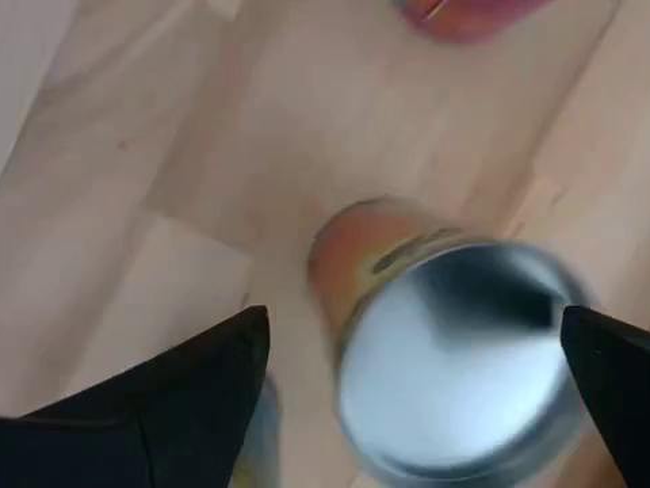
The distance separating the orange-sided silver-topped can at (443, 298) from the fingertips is 0.008 m.
